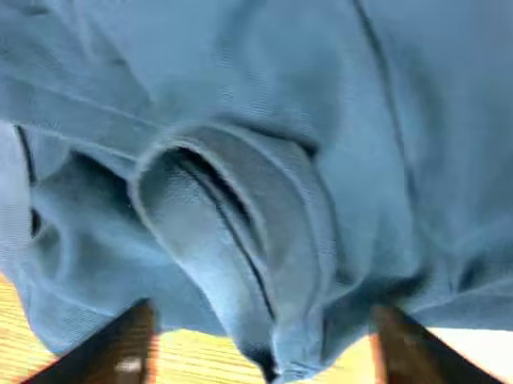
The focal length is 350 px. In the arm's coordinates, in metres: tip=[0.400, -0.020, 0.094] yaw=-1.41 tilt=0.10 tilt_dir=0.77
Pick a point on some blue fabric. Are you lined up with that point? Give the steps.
Blue fabric: at (249, 181)
Spot straight below the gripper: (273, 221)
Error right in the picture ≈ -0.010 m
Error up in the picture ≈ 0.018 m
Picture right, in the arm's axes = (cos(yaw), sin(yaw)) = (cos(-1.41), sin(-1.41)) = (0.160, -0.987)
Picture up, in the arm's axes = (-sin(yaw), cos(yaw)) = (0.987, 0.160)
Move = error right · picture right + error up · picture up = -0.010 · (0.160, -0.987) + 0.018 · (0.987, 0.160) = (0.016, 0.013) m
New position = tip + move = (0.400, -0.020) + (0.016, 0.013) = (0.416, -0.007) m
Distance to move = √(0.016² + 0.013²) = 0.021 m
Lined up (within 0.02 m)? 0.021 ≥ 0.02, so no
